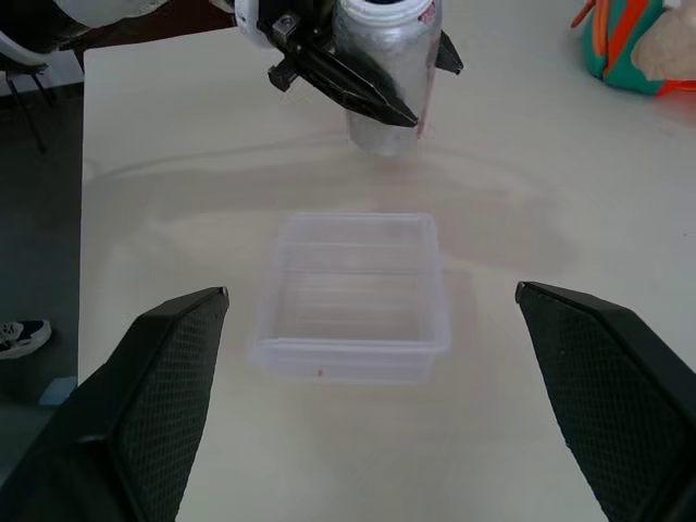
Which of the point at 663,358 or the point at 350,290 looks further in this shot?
the point at 350,290

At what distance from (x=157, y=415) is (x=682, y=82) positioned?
59.0 centimetres

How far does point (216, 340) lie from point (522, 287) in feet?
0.236

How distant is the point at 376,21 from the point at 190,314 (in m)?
0.199

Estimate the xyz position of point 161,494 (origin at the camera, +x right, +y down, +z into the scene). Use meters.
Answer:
(-0.027, 0.036, 0.065)

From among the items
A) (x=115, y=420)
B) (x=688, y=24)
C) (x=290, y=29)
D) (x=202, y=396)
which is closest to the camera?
(x=115, y=420)

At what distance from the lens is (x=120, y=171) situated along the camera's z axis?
403 millimetres

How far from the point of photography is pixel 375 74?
0.241 metres

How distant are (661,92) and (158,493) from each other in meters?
0.574

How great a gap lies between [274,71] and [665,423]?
258mm

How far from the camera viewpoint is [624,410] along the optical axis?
0.213 ft

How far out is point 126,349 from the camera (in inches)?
2.64

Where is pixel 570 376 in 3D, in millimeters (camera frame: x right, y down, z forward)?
(43, 22, 80)

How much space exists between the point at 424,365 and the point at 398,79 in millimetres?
160

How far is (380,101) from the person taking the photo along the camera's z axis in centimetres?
24.4

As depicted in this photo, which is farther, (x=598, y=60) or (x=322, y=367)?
(x=598, y=60)

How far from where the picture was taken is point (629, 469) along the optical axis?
0.209ft

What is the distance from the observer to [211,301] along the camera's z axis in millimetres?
93

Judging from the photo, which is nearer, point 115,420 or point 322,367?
point 115,420

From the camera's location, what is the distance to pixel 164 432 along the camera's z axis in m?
0.066

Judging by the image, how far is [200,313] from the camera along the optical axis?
8.5 centimetres

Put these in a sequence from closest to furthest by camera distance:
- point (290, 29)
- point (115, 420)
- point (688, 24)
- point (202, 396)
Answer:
point (115, 420)
point (202, 396)
point (290, 29)
point (688, 24)

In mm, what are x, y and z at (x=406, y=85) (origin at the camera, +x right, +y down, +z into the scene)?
(38, -101, 248)
